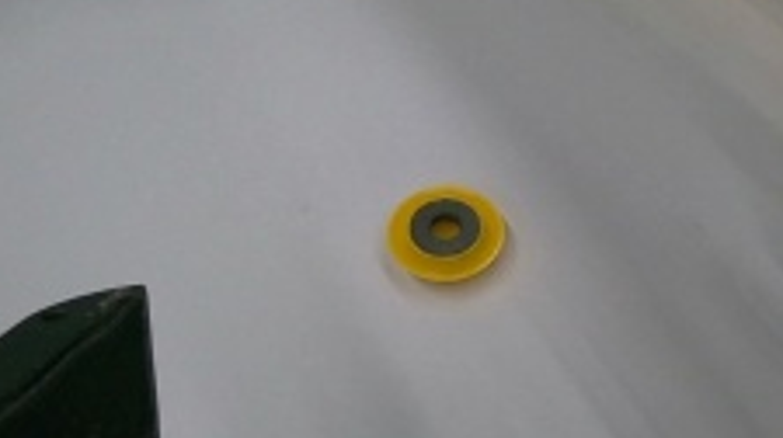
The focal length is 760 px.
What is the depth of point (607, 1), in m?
0.249
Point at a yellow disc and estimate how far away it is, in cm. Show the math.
Position in the image: (447, 227)
Edge pixels: (388, 232), (506, 232)
Apparent size = 506 - 388 = 118 px
True size ~ 3.0 cm
Distance from the camera = focal length * true size / apparent size = 760 * 3.0 / 118 = 19.3 cm
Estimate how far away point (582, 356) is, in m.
0.177
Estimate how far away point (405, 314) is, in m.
0.185
